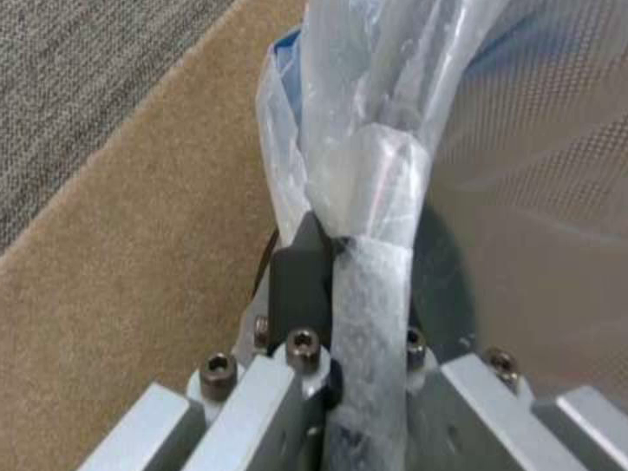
Estimate the true distance between the surface at (26, 230) and the surface at (369, 400). (in m) Round it. Just the number. -> 0.35
Is the surface at (26, 230) nearer the camera than the surface at (125, 455) is? Return a boolean. -> False
I need to know if the surface at (67, 238) is closer than 0.2 m to the camera. Return a boolean. -> False
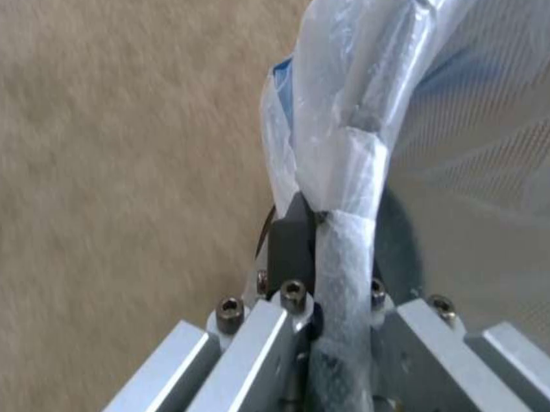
Estimate the true distance between the surface at (179, 214) and the surface at (547, 245). (in m) Round it. Just the number. -> 0.39
Is the surface at (293, 248) nearer the camera than the surface at (171, 376) is? Return a boolean. -> False
I need to know if the surface at (181, 225) is closer than 0.68 m to the camera. Return a boolean. -> True
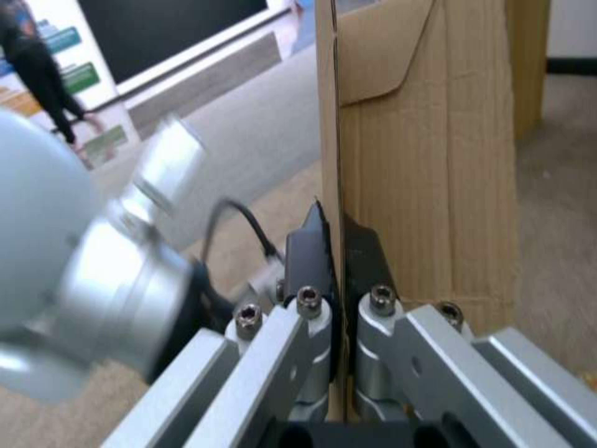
Estimate the true distance between the surface at (573, 256) and the surface at (530, 260). (in m) Round it. Just the number. -> 0.07
Is the surface at (530, 260) nearer the camera than the surface at (296, 122) is? Return a boolean. -> True
I need to know if the surface at (548, 160) is closer than 0.3 m to the camera. Return a boolean. -> False
